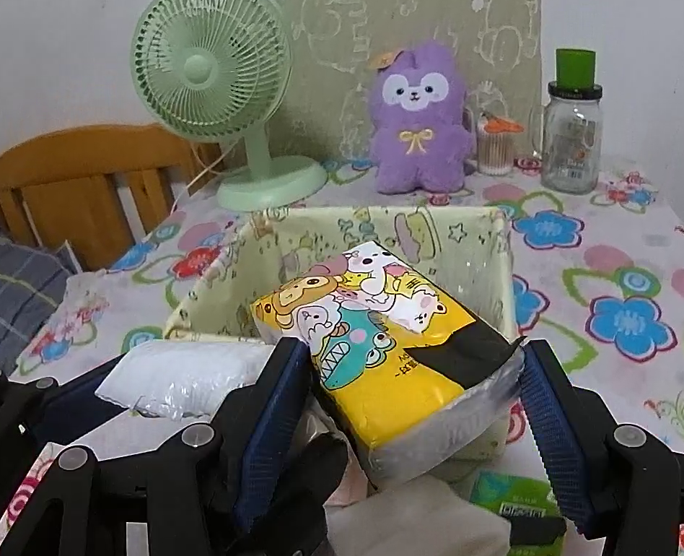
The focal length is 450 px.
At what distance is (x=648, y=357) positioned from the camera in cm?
27.7

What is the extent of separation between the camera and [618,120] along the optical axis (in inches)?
22.01

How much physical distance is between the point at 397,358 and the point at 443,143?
492 mm

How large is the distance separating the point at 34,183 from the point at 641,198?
50.55 inches

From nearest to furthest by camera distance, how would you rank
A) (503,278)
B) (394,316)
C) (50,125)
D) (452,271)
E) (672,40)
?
(394,316)
(503,278)
(452,271)
(672,40)
(50,125)

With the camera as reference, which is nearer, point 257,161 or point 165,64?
point 165,64

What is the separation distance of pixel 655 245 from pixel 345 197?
39.9 centimetres

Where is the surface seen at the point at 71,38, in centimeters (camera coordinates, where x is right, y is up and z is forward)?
(-59.8, 47.3, 71.3)

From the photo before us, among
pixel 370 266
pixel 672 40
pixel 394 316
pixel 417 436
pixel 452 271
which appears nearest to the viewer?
pixel 417 436

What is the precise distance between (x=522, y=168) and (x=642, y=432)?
0.602 metres

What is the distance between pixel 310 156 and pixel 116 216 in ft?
1.635

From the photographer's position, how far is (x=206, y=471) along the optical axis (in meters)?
0.076

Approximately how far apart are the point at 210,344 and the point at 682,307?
37.9cm

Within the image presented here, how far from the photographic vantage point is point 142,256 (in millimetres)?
546

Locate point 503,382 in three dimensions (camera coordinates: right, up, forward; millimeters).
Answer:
(38, -26, 99)

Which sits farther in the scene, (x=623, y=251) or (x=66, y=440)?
(x=623, y=251)

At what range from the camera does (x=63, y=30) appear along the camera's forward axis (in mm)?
707

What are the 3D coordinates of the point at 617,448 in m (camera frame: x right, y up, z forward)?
(0.049, -0.033, 0.066)

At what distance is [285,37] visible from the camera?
18.05 inches

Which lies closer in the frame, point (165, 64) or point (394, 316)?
point (394, 316)

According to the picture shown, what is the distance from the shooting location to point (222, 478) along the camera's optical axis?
0.248 ft

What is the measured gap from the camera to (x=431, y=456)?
4.01 inches

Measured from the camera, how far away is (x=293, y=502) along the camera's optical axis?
0.094 metres
